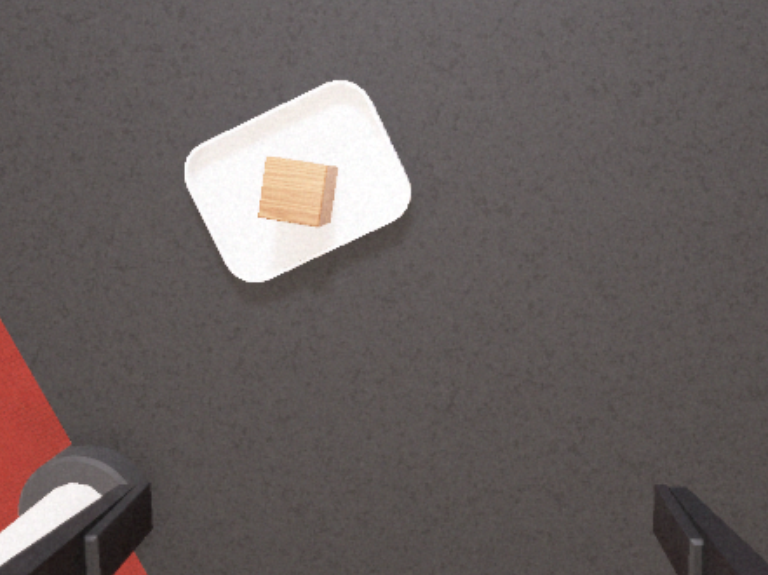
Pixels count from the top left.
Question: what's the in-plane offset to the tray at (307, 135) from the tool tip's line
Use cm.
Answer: left: 9.7 cm, up: 8.6 cm

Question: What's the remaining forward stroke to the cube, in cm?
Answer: about 28.6 cm

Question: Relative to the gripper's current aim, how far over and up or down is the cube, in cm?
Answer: left: 9.4 cm, up: 4.5 cm

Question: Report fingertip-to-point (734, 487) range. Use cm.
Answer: about 44.0 cm

